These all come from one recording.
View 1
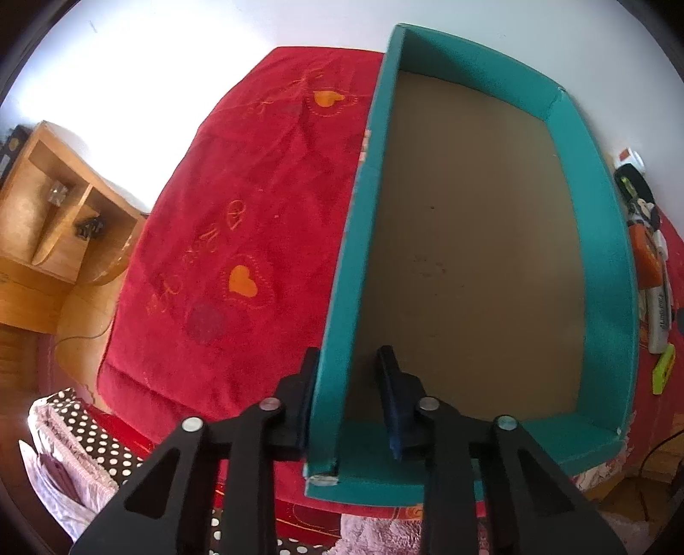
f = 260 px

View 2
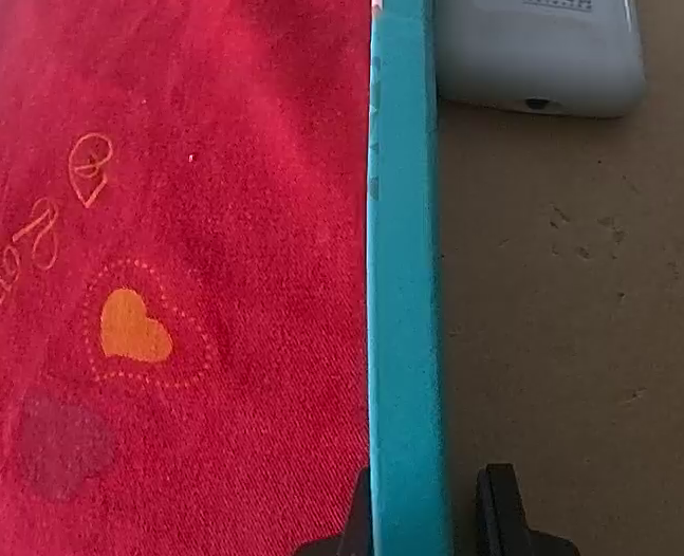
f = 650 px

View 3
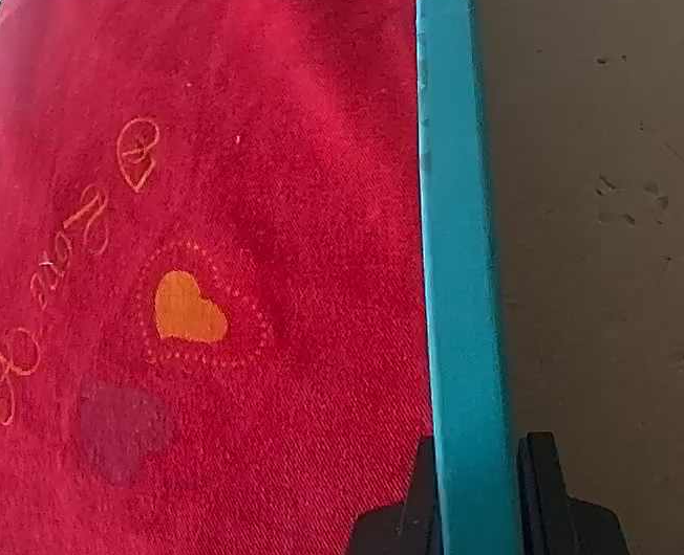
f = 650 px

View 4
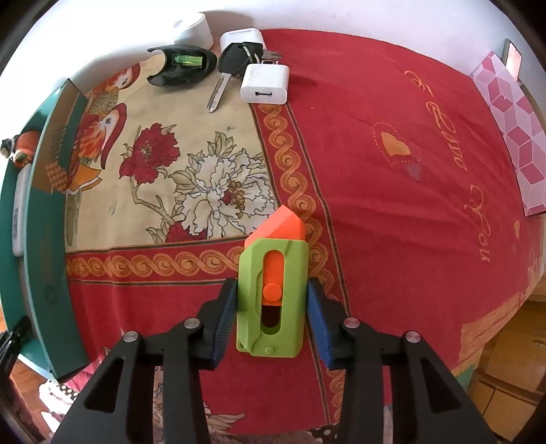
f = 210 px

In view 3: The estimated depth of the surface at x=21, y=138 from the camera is 203 millimetres.
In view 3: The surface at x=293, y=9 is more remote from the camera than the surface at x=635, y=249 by 51 millimetres.
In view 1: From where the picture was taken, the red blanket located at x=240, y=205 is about 184 millimetres away.
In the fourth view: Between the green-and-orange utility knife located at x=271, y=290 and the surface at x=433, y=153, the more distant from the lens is the surface at x=433, y=153.
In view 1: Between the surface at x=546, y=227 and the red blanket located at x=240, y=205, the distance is 228 millimetres.
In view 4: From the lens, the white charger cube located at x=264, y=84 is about 128 millimetres away.
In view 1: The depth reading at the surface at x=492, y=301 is 132 millimetres.
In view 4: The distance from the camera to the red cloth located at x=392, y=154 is 139 millimetres.
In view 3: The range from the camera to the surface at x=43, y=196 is 193 millimetres.
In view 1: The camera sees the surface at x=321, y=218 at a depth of 178 millimetres.
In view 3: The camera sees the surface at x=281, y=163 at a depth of 177 millimetres.
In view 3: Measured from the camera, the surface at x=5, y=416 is 176 millimetres away.
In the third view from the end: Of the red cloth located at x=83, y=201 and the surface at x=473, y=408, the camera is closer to the surface at x=473, y=408.
